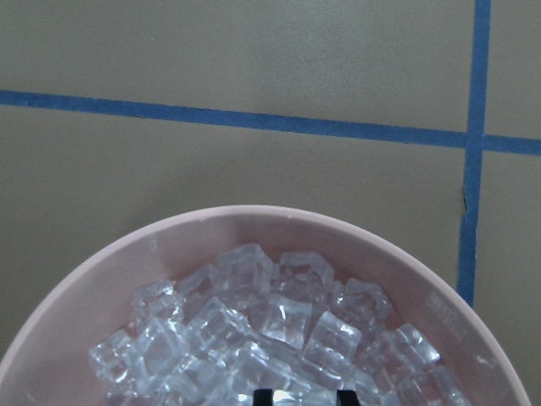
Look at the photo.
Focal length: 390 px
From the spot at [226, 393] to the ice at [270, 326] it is 0.03 metres.
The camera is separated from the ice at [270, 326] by 0.18 metres.
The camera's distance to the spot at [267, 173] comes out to 0.24 metres.
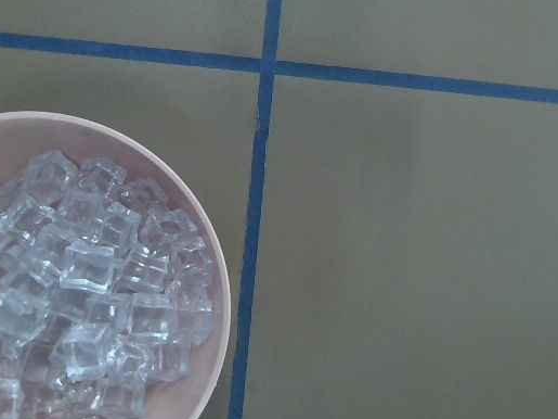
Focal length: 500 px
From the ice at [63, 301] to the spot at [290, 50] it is 0.23 metres.
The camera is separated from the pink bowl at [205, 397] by 0.26 metres.
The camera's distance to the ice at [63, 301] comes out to 0.29 metres.
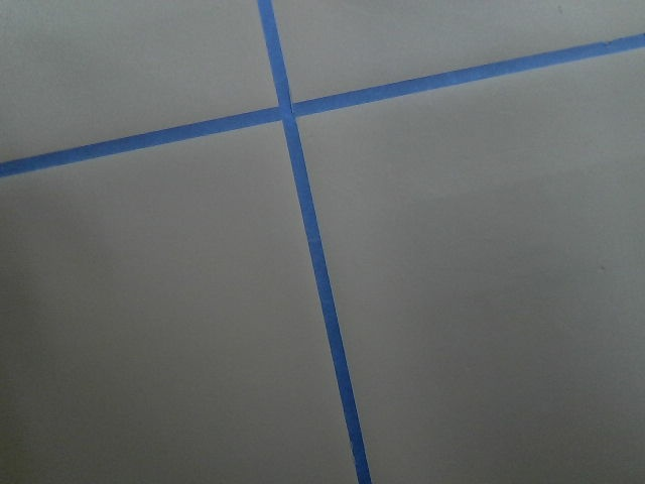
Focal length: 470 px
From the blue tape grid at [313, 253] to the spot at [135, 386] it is 0.16 metres.
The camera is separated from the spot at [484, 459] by 0.36 metres.
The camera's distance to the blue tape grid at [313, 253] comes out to 0.34 metres.
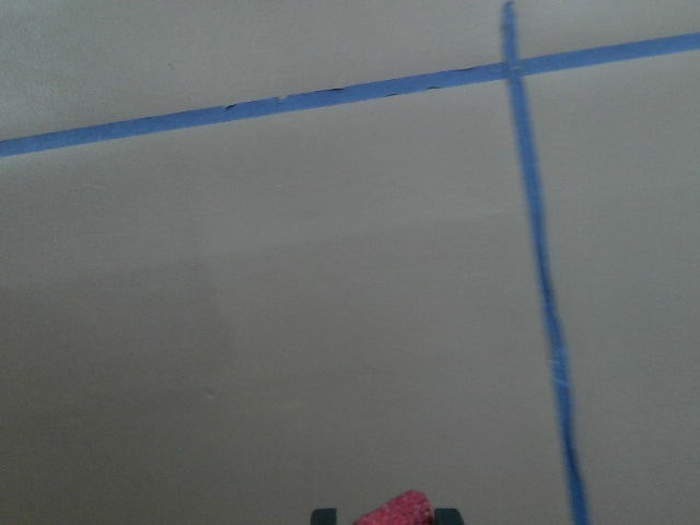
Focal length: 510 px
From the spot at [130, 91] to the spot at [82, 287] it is 0.12 metres.
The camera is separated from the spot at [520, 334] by 0.28 metres.
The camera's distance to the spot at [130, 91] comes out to 0.30 metres.
